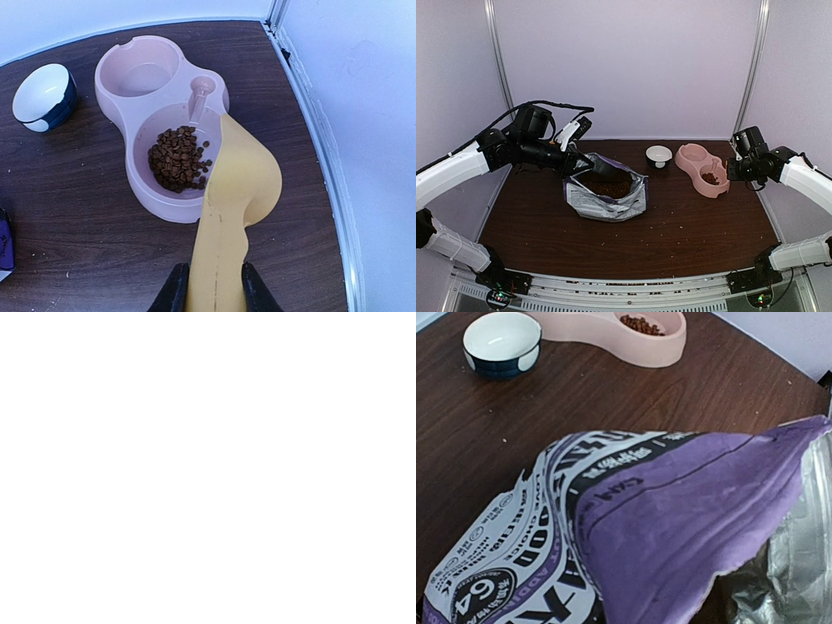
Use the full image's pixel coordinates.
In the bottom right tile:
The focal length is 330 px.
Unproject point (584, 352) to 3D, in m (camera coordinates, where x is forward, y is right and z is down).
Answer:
(0.509, -0.063, -0.187)

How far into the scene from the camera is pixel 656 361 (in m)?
0.517

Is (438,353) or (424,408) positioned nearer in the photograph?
(424,408)

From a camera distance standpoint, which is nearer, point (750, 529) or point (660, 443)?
point (750, 529)

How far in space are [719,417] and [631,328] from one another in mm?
215

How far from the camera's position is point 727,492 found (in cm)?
10.1

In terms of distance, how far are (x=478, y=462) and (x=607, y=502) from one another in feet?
1.076

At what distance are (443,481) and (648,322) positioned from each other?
0.442 meters

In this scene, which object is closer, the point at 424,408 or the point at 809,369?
the point at 424,408

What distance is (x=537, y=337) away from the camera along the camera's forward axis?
42.5cm

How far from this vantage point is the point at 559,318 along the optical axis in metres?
0.478

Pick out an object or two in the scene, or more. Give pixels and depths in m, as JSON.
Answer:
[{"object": "bag", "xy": [686, 530], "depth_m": 0.086}]

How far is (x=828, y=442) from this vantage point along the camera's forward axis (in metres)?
0.147

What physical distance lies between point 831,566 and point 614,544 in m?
0.139

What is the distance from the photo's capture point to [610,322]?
1.589 ft

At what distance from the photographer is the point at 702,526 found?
0.283 feet

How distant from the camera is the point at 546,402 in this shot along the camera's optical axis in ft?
1.473

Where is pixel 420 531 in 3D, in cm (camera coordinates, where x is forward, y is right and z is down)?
(33.0, -23.6, 7.7)
